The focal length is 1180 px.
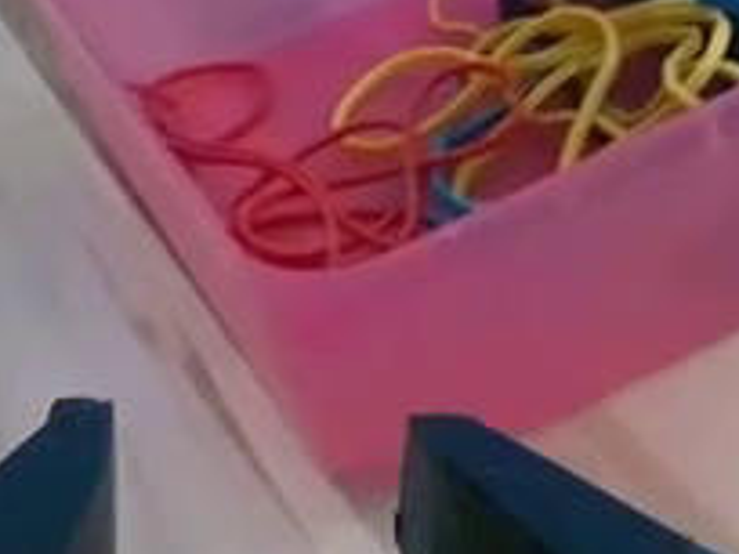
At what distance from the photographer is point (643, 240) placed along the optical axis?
21.7 cm

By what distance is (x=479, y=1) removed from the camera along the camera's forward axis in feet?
1.196

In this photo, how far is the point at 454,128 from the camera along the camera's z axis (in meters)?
0.306

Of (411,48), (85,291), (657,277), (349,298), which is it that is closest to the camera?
(349,298)

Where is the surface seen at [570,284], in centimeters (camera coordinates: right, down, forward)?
(3.3, 0.1, 21.3)

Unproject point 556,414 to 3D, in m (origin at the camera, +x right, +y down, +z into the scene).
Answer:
(0.035, 0.027, 0.242)

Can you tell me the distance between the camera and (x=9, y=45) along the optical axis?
15.58 inches

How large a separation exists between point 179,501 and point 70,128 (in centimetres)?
15.2

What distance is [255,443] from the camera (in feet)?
0.818

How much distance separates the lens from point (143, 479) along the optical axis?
0.245m

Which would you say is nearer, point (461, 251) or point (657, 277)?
point (461, 251)

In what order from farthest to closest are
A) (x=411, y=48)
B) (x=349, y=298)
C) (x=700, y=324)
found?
1. (x=411, y=48)
2. (x=700, y=324)
3. (x=349, y=298)

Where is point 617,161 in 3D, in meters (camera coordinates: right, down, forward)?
(0.038, -0.019, 0.198)

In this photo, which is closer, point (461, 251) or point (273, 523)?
point (461, 251)

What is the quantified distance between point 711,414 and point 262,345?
8.9 centimetres

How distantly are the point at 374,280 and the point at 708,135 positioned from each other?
0.063 m

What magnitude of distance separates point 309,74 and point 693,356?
14.8 cm

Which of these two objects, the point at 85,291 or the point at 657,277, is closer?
the point at 657,277

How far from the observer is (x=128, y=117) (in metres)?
0.228

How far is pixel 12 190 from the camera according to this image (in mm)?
329

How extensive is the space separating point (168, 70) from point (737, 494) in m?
0.205

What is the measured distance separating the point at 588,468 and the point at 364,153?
4.34 inches

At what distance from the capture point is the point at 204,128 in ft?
1.100
